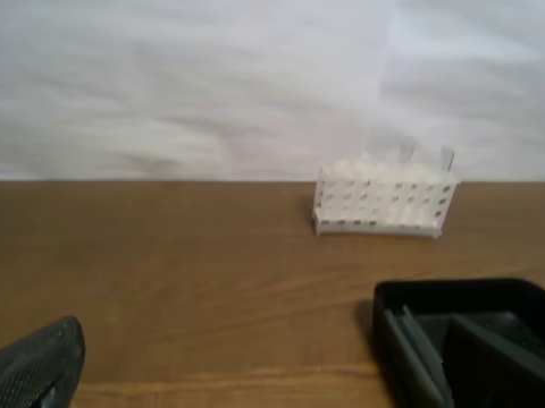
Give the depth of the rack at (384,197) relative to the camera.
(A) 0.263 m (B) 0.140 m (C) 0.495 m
C

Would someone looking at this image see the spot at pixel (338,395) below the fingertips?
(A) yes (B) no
A

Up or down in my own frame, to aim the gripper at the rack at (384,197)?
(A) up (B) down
B

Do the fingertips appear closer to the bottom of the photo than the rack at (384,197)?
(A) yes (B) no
A

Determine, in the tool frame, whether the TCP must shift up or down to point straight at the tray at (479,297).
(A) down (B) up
A

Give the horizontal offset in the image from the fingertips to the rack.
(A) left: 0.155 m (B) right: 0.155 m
B

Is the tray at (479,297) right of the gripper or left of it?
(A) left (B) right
B

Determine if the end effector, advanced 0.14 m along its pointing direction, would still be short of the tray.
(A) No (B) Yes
B

